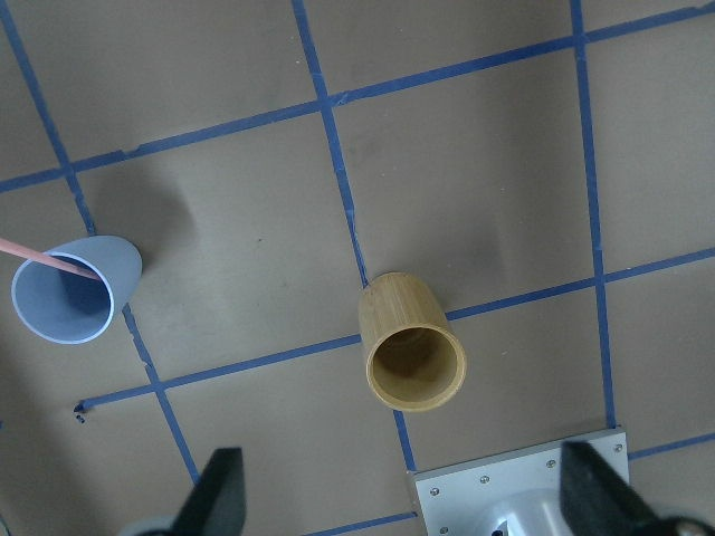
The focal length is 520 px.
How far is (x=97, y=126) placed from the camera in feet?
1.534

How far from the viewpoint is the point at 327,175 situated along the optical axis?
49.3 cm

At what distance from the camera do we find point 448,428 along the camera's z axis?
0.593 metres

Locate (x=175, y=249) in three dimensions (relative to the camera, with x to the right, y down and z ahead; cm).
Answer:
(-18.0, -1.8, 50.8)

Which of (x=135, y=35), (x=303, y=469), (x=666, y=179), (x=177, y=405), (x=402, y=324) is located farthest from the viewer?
(x=303, y=469)

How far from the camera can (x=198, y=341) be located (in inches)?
21.29

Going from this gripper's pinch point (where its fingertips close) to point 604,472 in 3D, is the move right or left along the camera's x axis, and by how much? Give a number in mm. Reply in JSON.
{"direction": "right", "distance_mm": 47}

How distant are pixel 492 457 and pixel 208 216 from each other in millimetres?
419

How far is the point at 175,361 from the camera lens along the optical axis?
547 millimetres

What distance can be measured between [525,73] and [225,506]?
45.7 centimetres

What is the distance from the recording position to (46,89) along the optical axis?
45.5 cm

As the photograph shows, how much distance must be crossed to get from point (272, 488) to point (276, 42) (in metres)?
0.480

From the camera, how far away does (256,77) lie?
0.461 m

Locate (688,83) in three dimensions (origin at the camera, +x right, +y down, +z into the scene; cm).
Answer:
(30.8, -17.3, 48.4)

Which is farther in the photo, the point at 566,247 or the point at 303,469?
the point at 303,469

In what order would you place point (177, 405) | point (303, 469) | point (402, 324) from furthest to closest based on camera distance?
point (303, 469) > point (177, 405) > point (402, 324)

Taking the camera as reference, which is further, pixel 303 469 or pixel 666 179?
pixel 303 469

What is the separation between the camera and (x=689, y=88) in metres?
0.485

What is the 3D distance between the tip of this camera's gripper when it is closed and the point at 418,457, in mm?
475

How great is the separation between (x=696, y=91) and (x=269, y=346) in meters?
0.485

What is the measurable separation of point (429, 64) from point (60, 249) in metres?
0.348

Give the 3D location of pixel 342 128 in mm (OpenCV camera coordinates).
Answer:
(-16, -129, 480)

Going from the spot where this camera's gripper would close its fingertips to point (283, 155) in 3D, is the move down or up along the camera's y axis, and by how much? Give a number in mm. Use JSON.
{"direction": "up", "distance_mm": 162}

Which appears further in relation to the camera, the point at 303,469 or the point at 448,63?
the point at 303,469

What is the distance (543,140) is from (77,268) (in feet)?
1.409

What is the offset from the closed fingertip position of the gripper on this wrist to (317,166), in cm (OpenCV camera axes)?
(-5.1, -15.3, 33.0)

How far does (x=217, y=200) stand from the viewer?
19.48 inches
